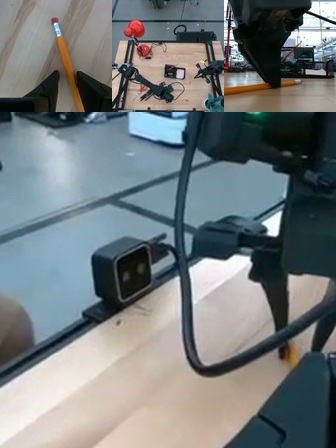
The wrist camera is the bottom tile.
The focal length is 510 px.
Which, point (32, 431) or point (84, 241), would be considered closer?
point (32, 431)

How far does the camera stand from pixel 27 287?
2002mm

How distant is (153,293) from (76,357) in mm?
102

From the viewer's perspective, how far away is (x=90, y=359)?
1.324 ft

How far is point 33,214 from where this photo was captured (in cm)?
255.9

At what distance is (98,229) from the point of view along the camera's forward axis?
95.46 inches

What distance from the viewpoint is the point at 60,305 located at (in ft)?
6.187

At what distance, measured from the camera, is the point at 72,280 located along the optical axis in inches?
79.98

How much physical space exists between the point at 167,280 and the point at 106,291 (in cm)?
6.9

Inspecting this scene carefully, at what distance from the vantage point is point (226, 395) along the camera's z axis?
0.363 m

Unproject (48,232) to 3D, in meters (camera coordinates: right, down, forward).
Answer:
(-0.506, -0.208, 2.382)

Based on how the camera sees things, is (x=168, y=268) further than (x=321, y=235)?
Yes

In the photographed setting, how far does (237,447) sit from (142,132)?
12.422 feet

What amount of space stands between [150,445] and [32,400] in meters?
0.093

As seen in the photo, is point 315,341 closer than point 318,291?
Yes

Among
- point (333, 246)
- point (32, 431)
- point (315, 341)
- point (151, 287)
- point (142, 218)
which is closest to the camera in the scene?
point (333, 246)

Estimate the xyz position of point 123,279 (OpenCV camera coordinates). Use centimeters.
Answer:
(-3.5, -0.1, 44.4)

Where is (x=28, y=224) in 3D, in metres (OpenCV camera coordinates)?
(-0.608, -0.248, 2.455)

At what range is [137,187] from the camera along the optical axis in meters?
2.862

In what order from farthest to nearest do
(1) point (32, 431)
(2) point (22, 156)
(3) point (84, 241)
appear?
(2) point (22, 156), (3) point (84, 241), (1) point (32, 431)

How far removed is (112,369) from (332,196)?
20.5 centimetres

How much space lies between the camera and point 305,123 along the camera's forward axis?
30.5 cm
